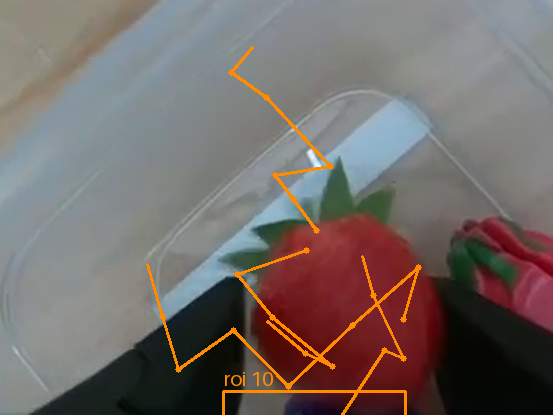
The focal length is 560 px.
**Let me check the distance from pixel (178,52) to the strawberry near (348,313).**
0.088 m

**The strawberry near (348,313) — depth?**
0.081 m

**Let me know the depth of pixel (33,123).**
0.145 m

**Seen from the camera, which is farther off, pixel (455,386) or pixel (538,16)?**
pixel (538,16)

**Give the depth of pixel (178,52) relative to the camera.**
0.141 m

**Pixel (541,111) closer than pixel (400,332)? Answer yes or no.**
no

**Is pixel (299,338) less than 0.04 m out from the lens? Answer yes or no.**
no

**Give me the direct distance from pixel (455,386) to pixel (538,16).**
0.093 m

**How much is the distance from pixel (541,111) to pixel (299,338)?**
0.090 m

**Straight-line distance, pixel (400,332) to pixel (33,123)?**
0.110 m

